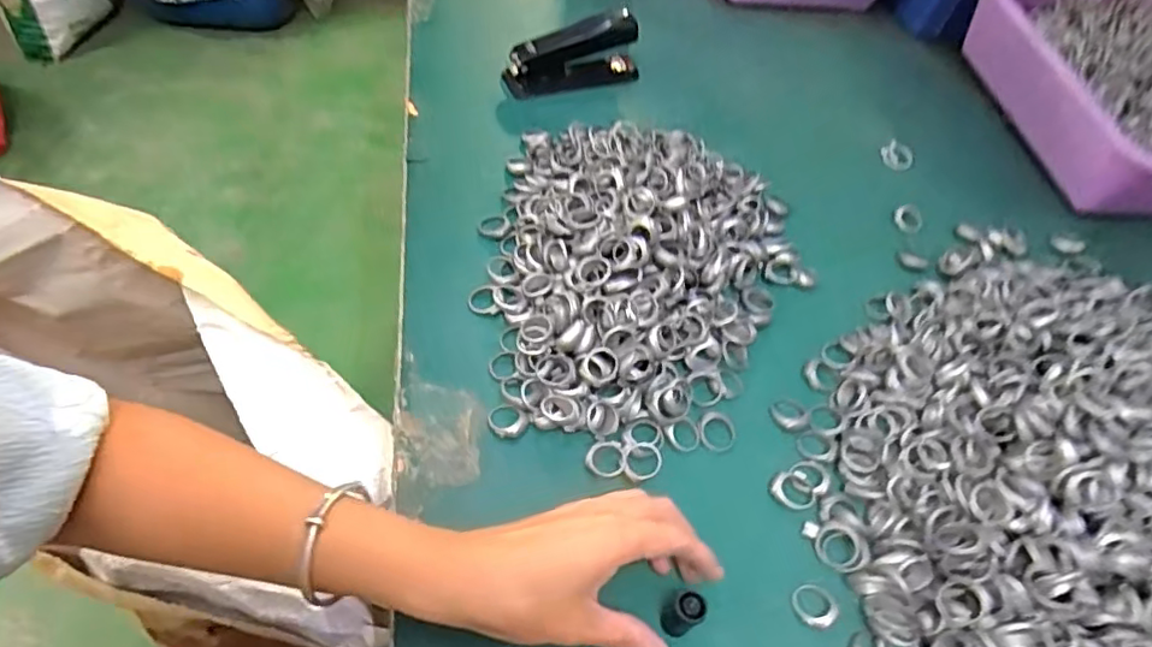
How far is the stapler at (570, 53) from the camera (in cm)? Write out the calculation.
Opposite edges: (508, 59), (638, 38)
Real span ≈ 11.8 cm
Apparent span = √((638 − 508)² + (59 − 38)²) = 132 px
Focal length ≈ 690 px
Depth = focal length × real span / apparent span = 690 × 11.8 / 132 = 61.7 cm
